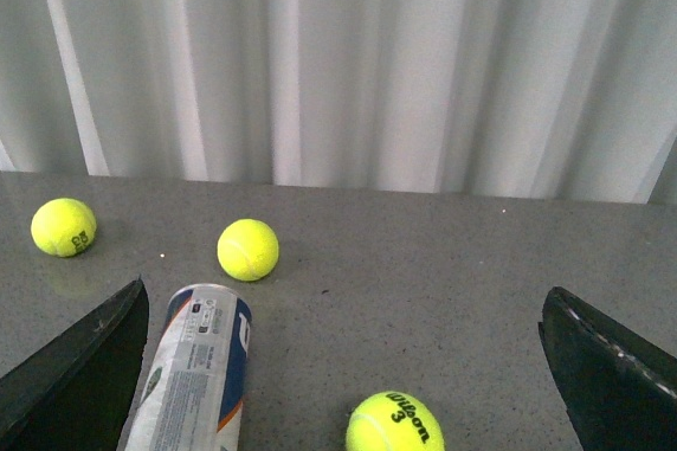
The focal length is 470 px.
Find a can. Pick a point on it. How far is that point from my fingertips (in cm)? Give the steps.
Where the fingertips would meet: at (335, 297), depth: about 10.0 cm
Can: at (194, 388), depth: about 33.1 cm
Ahead = object depth - fingertip depth = 33.1 - 10.0 = 23.1 cm
Right of the fingertips: about -8.1 cm
Down from the fingertips: about 11.7 cm
Distance = sqrt(ahead^2 + right^2 + down^2) = sqrt(23.1^2 + (-8.1)^2 + 11.7^2) = 27.1 cm
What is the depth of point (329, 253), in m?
0.582
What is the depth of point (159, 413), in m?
0.314
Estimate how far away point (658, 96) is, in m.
0.609
